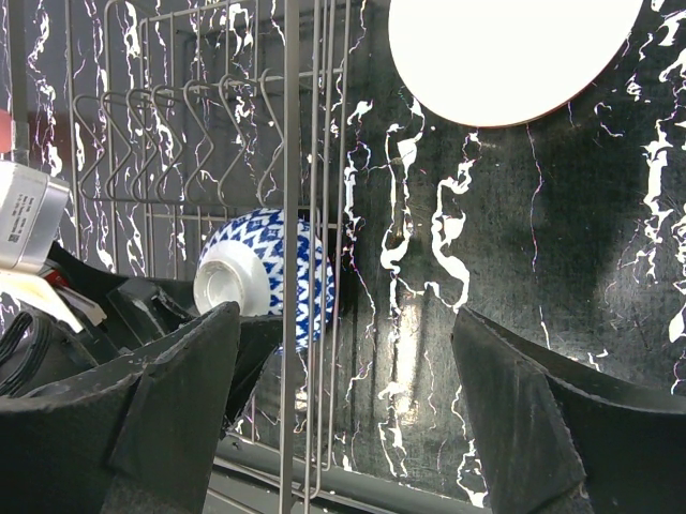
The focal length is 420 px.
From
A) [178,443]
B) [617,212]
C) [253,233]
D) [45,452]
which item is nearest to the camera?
[45,452]

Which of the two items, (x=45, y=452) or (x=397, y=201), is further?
(x=397, y=201)

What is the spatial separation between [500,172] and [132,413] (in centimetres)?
24.9

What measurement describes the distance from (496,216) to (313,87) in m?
0.170

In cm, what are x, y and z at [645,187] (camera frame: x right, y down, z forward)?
(16.7, -4.1, 23.2)

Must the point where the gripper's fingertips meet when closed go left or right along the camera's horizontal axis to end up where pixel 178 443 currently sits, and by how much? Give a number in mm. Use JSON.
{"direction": "left", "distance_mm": 38}

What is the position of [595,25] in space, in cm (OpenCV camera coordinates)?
(11.0, -10.5, 18.4)

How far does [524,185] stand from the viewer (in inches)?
10.27

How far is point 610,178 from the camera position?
0.785ft

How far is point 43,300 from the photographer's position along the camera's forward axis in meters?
0.193

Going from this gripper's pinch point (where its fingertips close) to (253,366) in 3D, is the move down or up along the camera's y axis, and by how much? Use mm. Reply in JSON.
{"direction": "down", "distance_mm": 44}

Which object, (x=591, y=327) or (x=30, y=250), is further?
(x=591, y=327)

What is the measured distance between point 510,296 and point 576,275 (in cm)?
4.0

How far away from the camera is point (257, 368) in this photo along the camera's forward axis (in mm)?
257

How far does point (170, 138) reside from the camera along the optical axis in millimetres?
401

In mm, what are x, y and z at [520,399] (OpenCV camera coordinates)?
(37, 30, 90)

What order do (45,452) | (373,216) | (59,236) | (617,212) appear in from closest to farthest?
(45,452) → (617,212) → (373,216) → (59,236)

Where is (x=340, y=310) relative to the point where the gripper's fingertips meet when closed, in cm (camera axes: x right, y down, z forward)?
(-0.4, 1.9, 18.4)

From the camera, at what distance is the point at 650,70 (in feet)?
0.740

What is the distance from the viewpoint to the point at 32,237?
0.181 meters

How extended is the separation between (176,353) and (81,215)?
472 millimetres

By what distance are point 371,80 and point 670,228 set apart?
0.209 meters

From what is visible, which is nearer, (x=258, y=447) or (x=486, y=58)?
(x=486, y=58)

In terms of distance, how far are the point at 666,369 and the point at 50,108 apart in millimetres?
634

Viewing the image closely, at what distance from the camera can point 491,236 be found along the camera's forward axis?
0.274m

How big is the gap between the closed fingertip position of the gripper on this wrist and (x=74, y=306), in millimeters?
135

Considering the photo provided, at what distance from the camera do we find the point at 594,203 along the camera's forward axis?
24.5cm
